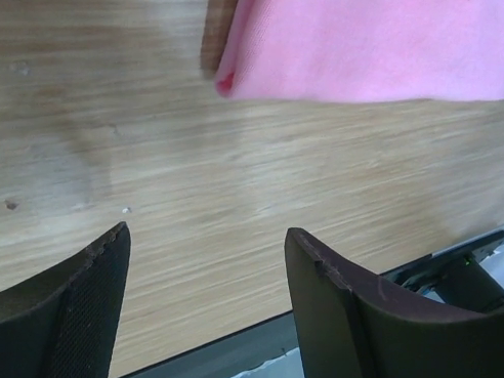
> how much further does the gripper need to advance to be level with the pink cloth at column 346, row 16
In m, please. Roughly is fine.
It's 0.05 m.
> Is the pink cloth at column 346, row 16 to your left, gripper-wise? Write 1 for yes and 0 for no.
0
